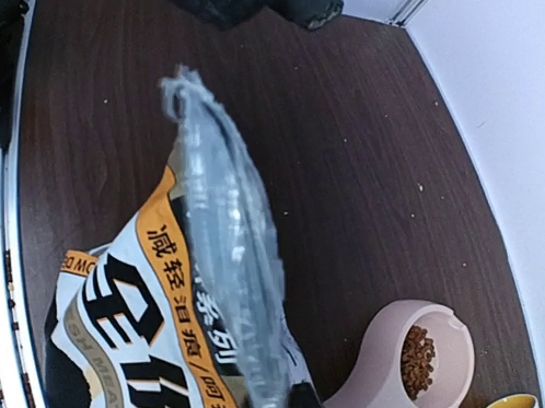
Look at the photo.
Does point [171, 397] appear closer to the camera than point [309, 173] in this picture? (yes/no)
yes
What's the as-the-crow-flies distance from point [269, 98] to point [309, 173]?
11.5 cm
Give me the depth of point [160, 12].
46.7 cm
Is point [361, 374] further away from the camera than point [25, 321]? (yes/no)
yes
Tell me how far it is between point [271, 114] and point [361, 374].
33.4 cm
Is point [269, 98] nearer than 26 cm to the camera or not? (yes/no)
no
